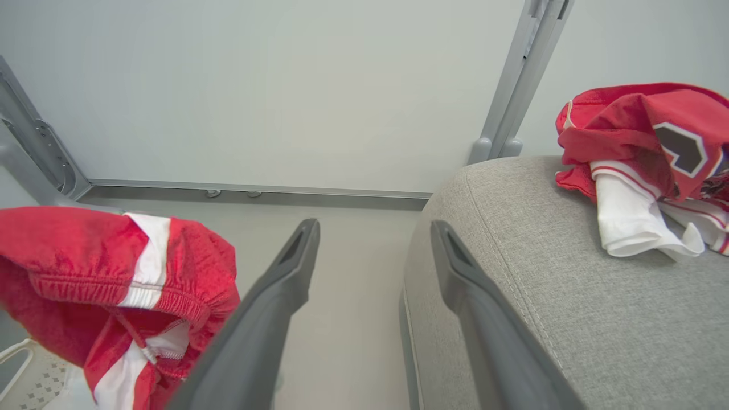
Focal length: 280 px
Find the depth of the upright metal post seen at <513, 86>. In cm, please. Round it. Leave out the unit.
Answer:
54
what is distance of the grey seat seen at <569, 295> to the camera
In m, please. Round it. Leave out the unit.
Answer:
0.20
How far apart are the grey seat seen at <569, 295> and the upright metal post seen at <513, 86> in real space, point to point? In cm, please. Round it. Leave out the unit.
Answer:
47
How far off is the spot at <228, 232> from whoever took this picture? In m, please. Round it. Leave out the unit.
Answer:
0.67
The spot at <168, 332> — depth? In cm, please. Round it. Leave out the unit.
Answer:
23
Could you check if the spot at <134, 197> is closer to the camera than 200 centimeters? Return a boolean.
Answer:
True
